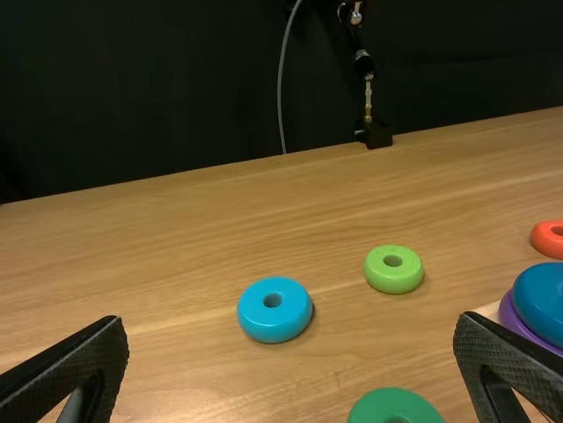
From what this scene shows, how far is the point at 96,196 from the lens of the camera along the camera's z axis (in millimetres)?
551

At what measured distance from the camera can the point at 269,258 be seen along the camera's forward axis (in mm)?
365

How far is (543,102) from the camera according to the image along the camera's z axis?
76.6 cm

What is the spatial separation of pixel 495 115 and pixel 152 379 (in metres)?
0.84

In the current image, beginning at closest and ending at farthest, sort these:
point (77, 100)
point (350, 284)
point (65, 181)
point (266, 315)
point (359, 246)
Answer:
point (266, 315), point (350, 284), point (359, 246), point (77, 100), point (65, 181)

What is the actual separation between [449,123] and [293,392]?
0.71 meters

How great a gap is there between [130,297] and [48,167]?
1.506 feet

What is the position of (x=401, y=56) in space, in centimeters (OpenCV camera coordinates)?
(23.3, -30.4, 68.1)

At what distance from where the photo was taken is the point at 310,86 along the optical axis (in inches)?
25.96

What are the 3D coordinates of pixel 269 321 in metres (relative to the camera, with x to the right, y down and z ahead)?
(-0.011, 0.086, 0.266)

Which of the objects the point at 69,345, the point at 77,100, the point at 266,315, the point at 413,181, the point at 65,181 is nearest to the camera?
the point at 69,345

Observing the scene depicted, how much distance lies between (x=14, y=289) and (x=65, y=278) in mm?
52

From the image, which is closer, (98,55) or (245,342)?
(245,342)

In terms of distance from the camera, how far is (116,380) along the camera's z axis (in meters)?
0.08

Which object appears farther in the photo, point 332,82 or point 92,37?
point 332,82

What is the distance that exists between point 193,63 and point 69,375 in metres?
0.63

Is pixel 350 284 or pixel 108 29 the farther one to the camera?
pixel 108 29

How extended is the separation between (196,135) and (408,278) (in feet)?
1.67

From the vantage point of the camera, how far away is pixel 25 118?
0.60 metres

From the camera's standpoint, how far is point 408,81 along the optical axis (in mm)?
706

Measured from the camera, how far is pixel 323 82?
2.160 ft

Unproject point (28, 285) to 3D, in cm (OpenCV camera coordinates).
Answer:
(-27.7, 8.3, 36.9)

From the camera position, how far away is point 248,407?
22.8 centimetres
